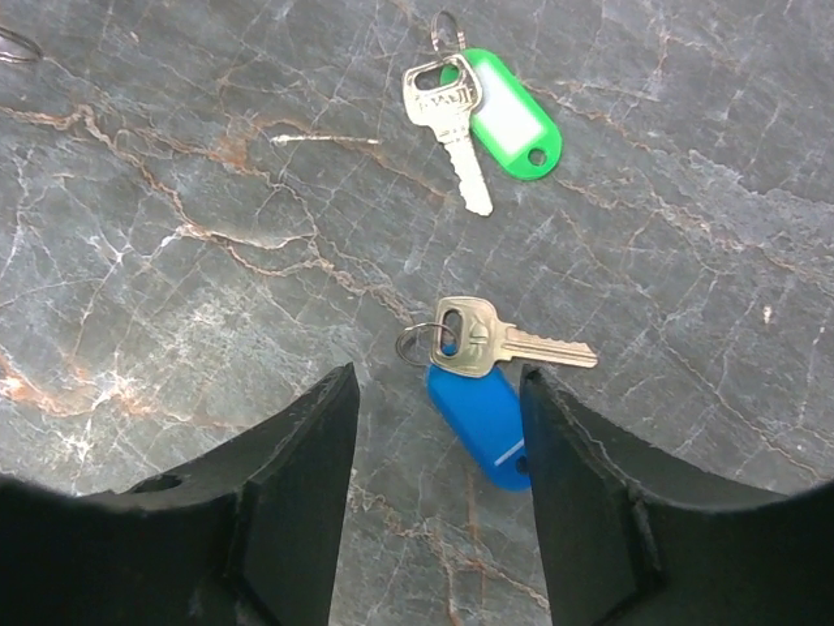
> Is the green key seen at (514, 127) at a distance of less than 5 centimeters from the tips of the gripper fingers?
No
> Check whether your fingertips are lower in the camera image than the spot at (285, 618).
No
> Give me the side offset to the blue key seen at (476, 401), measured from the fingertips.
1.1 centimeters right
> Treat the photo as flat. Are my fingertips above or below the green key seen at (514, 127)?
Below
